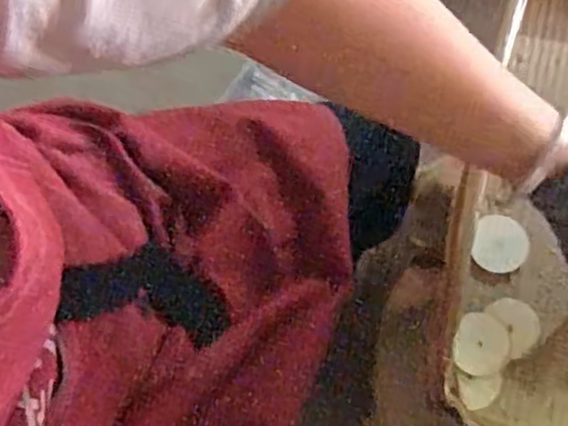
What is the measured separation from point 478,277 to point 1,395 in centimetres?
32.7

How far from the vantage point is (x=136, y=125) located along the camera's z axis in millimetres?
605

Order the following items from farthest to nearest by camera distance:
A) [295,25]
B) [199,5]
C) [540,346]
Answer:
[540,346] → [295,25] → [199,5]

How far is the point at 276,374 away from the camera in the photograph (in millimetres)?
520

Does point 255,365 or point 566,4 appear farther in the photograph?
point 566,4

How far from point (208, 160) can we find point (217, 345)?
15.7 cm

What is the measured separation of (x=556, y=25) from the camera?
0.57 m

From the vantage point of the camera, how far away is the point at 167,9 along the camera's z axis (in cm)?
31.1

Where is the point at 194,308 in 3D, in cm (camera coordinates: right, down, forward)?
(-6.7, 7.1, 52.7)

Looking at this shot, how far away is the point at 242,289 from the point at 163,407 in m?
0.11

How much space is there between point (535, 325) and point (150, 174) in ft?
1.04

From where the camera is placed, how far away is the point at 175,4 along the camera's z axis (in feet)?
1.02

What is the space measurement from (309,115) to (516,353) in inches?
11.18

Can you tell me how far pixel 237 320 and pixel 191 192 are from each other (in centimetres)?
11.2

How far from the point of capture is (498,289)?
0.50 meters

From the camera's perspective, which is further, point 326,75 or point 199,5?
point 326,75

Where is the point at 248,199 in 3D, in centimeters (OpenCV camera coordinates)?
(-2.9, -1.1, 57.8)

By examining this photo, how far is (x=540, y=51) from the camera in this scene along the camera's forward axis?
56.5 centimetres

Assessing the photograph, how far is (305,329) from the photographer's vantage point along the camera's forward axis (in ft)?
1.75

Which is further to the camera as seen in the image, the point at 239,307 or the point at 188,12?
the point at 239,307

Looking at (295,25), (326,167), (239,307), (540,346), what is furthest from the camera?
(326,167)

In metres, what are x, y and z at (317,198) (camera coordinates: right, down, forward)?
(0.028, -0.012, 0.591)

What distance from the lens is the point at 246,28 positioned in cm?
39.0
